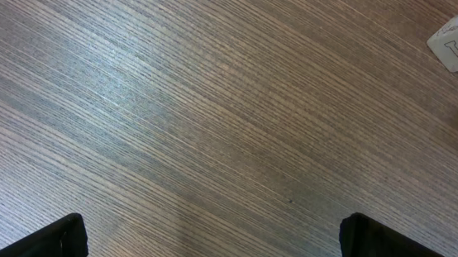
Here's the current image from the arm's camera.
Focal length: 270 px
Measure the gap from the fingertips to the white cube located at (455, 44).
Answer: 7.9 inches
